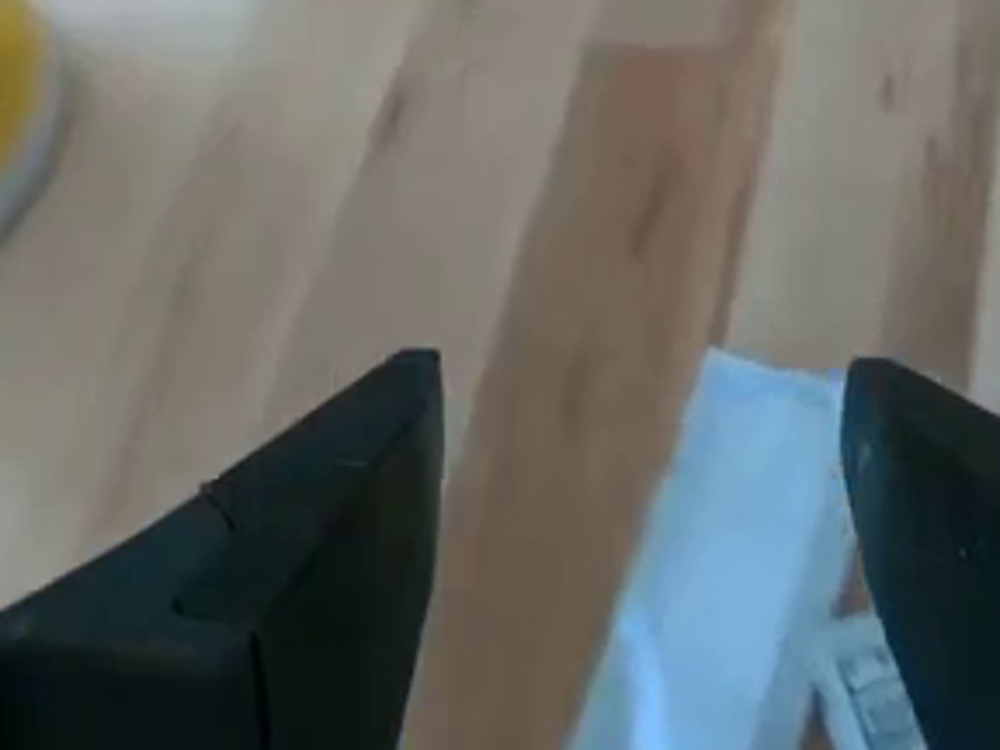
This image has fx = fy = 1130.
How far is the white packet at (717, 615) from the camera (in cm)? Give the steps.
Physical span ~ 3.1 cm
Edges: (630, 586), (811, 647)
Span in pixels = sqrt((811 - 630)**2 + (647 - 586)**2) = 191 px
Distance = focal length * physical span / span in pixels = 1130 * 3.1 / 191 = 18.3 cm
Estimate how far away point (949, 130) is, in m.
0.22
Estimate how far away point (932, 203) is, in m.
0.21
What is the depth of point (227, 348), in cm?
23.5
